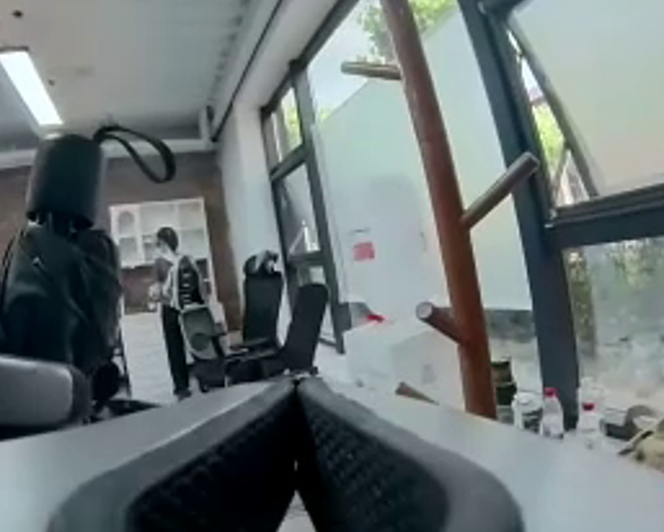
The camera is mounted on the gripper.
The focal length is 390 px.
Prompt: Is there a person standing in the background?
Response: Yes, there is.

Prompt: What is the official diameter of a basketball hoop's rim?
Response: 18 inches (about 46 cm)

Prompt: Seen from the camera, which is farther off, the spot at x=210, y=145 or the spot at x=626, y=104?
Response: spot at x=210, y=145

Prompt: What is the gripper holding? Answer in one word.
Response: Nothing

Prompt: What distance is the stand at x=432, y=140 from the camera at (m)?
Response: 0.371

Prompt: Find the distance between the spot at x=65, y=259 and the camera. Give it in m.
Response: 0.162

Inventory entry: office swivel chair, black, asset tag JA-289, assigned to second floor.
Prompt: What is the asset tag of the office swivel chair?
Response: JA-289

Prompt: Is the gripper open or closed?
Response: It is closed.

